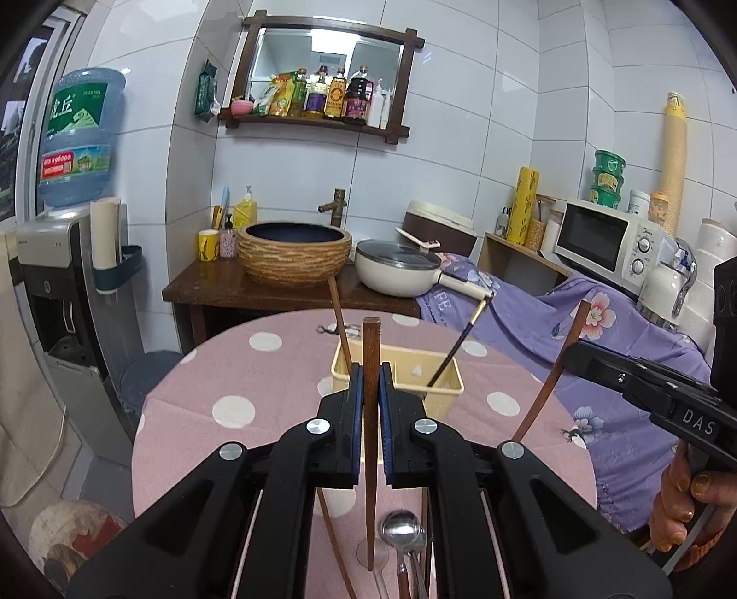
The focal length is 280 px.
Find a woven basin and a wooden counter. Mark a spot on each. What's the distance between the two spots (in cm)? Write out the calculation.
Woven basin: pixel (295, 254), depth ≈ 75.8 cm
Wooden counter: pixel (216, 286), depth ≈ 77.0 cm
Gap across the image ≈ 27.1 cm
Depth gap = 77.0 - 75.8 = 1.2 cm
Total distance = sqrt(gap across the image^2 + depth gap^2) = sqrt(27.1^2 + 1.2^2) = 27.1 cm
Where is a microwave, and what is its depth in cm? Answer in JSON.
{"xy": [604, 240], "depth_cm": 73.6}
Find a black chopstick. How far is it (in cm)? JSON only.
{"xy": [452, 353], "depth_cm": 33.6}
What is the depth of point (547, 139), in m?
1.044
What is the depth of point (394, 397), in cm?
9.5
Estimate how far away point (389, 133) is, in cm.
100.0
